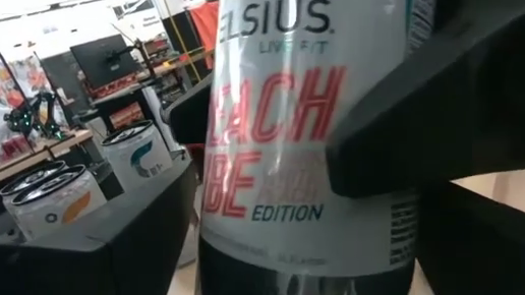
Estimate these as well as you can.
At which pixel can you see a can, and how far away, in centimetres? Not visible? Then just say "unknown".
(x=302, y=135), 6.8 centimeters
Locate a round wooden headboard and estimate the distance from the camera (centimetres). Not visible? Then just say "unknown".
unknown
